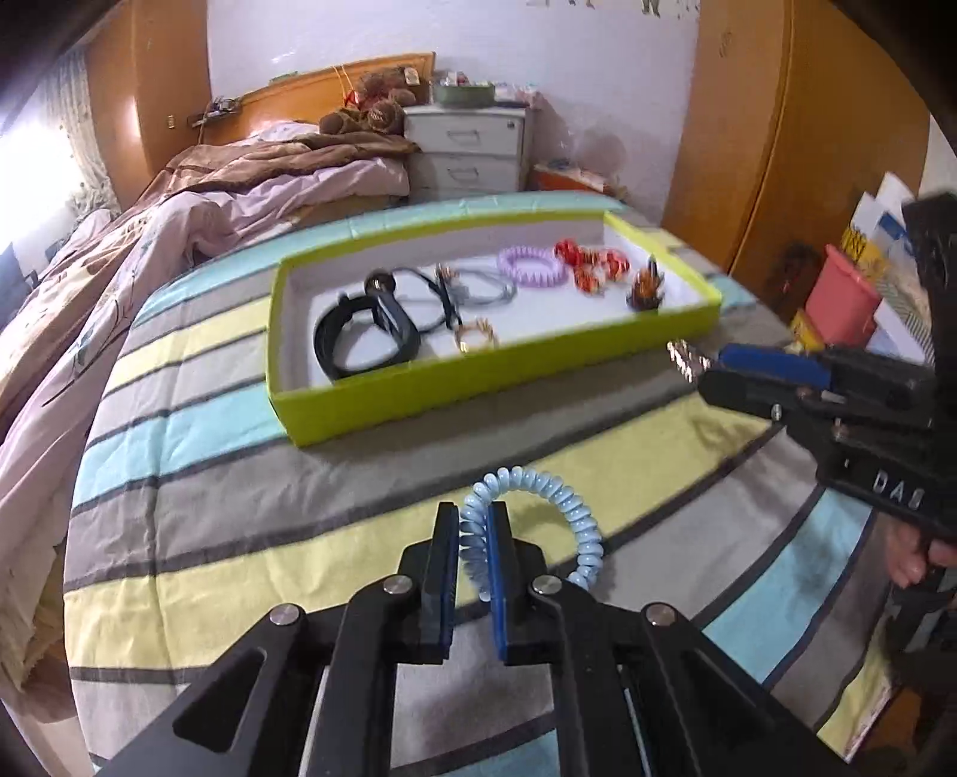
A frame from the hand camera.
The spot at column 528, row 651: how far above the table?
Its height is 2.2 inches.
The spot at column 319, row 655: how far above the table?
It's 2.1 inches up.
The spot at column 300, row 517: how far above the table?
Its height is 0.0 inches.
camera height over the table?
It's 5.4 inches up.
